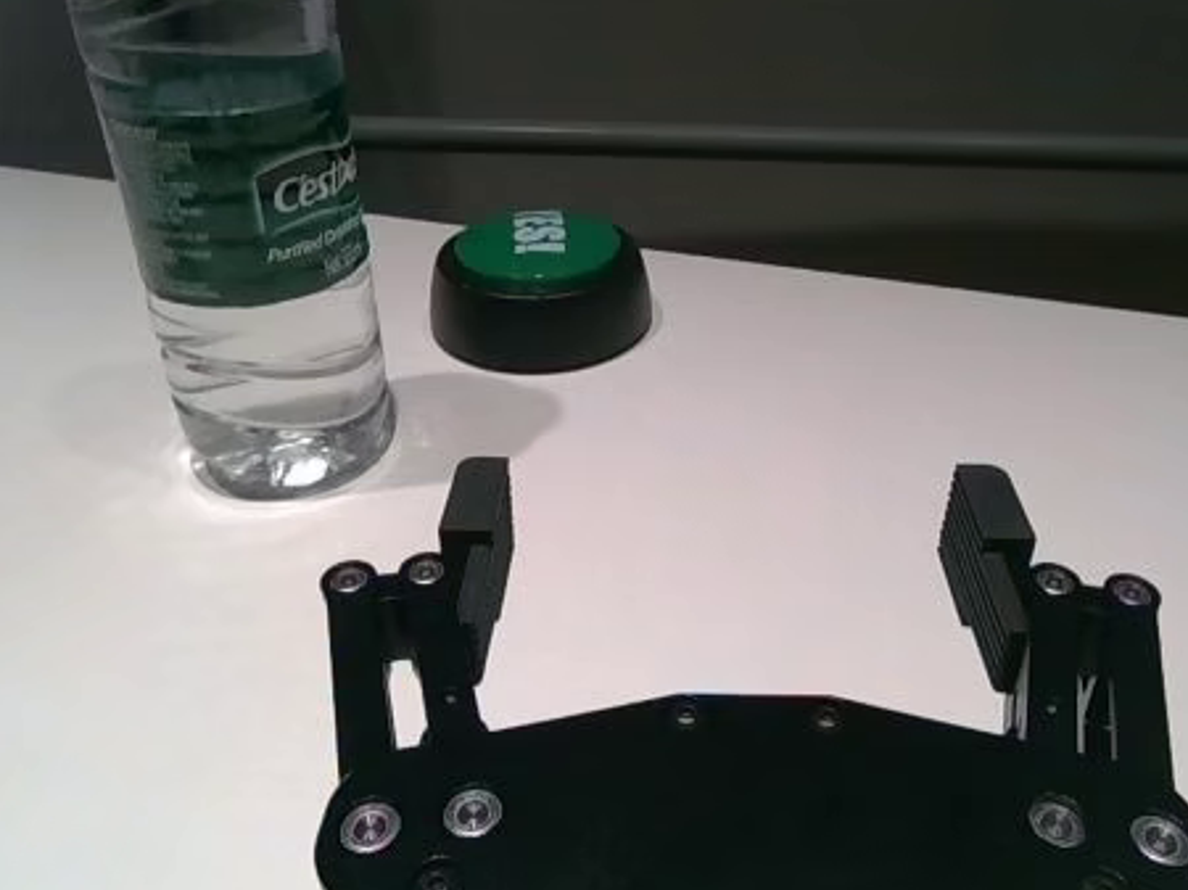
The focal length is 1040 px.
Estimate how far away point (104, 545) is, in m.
0.29
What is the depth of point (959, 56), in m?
0.81
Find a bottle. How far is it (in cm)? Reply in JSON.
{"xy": [217, 114], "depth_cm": 24.8}
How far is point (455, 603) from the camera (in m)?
0.14
